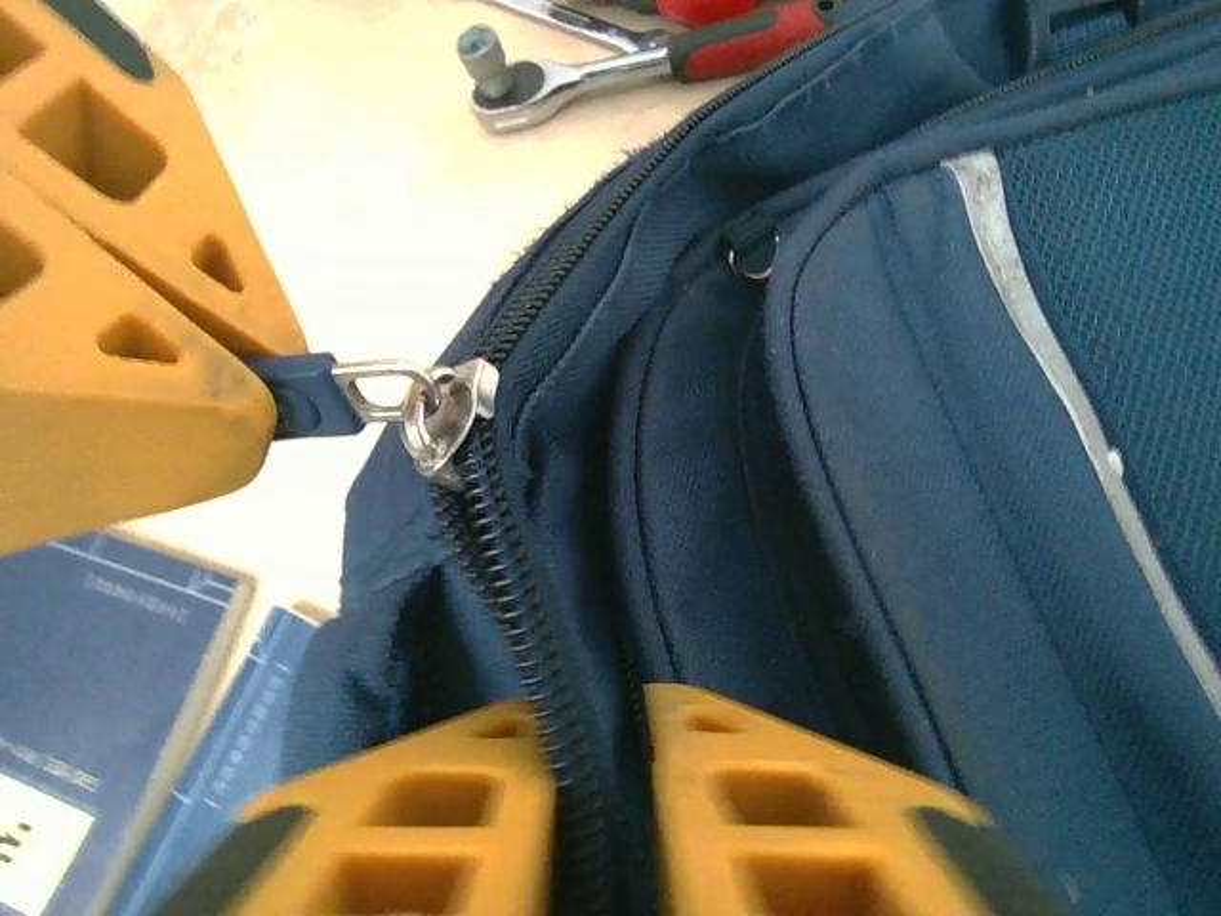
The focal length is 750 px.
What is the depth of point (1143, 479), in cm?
11.6
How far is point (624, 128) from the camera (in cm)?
30.3
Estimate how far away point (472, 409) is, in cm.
7.7
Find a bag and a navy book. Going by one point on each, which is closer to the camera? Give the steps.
Bag: pixel (846, 453), depth ≈ 11.5 cm
Navy book: pixel (117, 624), depth ≈ 27.8 cm
Comparison: 11.5 < 27.8
Closer: bag
